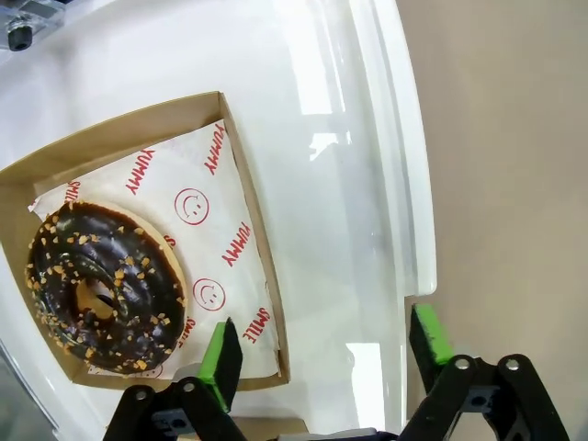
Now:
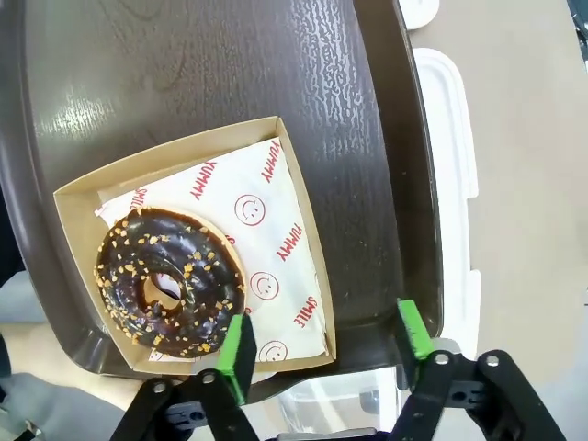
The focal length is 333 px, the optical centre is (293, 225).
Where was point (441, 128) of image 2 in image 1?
[337, 111]
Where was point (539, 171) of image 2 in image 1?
[573, 211]
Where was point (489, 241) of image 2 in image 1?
hidden
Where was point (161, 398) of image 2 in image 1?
on the gripper
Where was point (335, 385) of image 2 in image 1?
out of view
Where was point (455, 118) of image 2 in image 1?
[372, 82]
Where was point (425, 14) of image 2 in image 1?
out of view
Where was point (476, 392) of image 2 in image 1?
on the gripper
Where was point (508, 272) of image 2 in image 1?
hidden
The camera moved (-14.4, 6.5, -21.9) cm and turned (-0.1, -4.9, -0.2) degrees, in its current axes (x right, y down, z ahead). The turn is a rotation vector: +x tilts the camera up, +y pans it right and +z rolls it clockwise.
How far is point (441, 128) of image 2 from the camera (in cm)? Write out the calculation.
Match in image 1: (337, 111)
Lens distortion: too large to triangulate
Estimated depth: about 35.5 cm
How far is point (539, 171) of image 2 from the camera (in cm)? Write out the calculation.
Match in image 1: (573, 211)
Lens distortion: too large to triangulate
Estimated depth: about 36.1 cm
